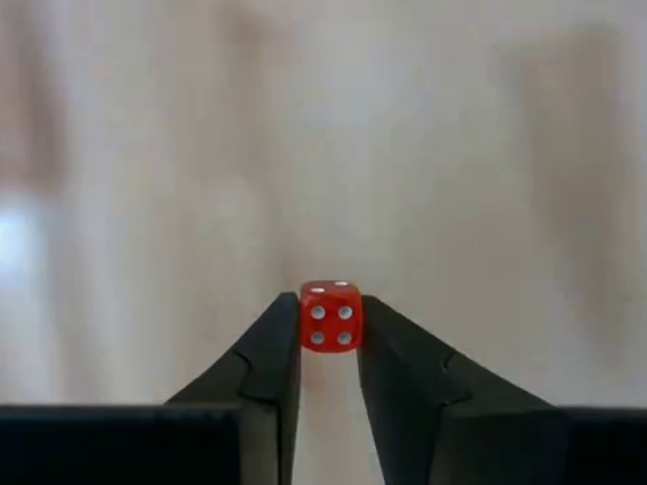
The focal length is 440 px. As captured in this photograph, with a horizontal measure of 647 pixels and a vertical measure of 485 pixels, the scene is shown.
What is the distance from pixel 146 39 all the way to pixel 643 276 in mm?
198

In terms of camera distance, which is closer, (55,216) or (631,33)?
(631,33)

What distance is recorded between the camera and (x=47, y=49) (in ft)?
0.61

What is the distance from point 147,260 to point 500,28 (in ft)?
0.51

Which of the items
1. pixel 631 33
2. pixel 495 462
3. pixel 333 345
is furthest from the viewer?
pixel 631 33

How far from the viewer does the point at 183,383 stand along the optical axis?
0.561 ft

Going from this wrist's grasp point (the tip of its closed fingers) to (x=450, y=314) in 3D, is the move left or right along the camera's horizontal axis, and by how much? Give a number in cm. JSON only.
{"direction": "right", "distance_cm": 4.2}

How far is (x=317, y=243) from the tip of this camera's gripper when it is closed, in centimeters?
5.4

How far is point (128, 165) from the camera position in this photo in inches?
6.97

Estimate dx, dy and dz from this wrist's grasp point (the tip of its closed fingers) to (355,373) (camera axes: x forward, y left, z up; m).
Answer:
(0.047, -0.010, -0.027)

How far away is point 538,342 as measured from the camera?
0.14 metres

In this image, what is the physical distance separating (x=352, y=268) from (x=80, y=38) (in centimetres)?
15.5

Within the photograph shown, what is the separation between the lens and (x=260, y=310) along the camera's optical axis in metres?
0.16

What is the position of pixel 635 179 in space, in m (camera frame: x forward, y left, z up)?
(0.139, -0.094, 0.019)

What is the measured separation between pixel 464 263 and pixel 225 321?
0.09 metres

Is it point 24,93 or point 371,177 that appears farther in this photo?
point 24,93

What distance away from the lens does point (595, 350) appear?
14.1 cm

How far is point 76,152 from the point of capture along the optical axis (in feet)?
0.60

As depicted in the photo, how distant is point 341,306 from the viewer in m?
0.09

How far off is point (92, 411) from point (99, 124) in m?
0.18

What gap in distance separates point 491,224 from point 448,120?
37 millimetres

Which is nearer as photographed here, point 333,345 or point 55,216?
point 333,345

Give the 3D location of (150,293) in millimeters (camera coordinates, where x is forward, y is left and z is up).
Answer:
(174, 72, -21)

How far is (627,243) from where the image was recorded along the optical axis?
14.0 centimetres

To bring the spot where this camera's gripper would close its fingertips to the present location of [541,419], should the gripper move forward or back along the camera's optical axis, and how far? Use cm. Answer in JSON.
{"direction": "back", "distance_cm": 7.1}

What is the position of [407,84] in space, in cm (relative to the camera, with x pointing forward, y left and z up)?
(15.4, -2.9, 5.5)

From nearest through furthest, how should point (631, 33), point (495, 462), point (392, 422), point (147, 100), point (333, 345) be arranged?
point (495, 462), point (392, 422), point (333, 345), point (631, 33), point (147, 100)
